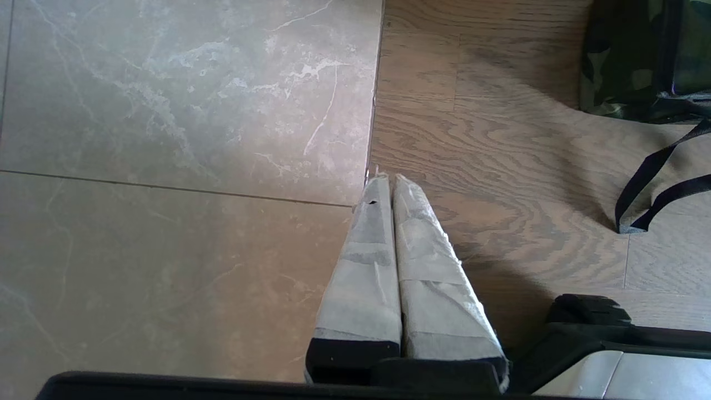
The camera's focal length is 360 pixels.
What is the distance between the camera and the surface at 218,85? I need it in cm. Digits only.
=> 58.6
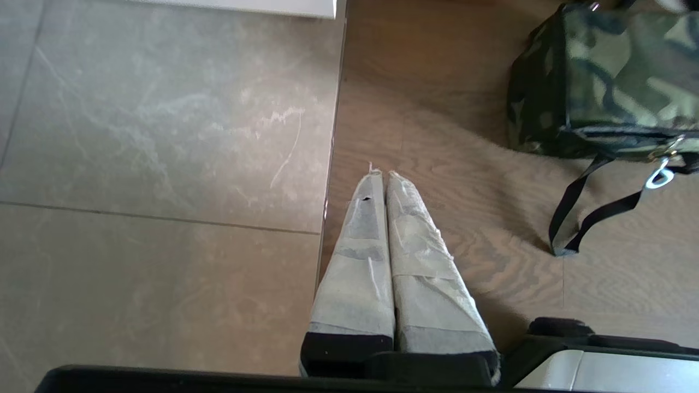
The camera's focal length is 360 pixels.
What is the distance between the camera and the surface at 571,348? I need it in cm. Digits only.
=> 37.5
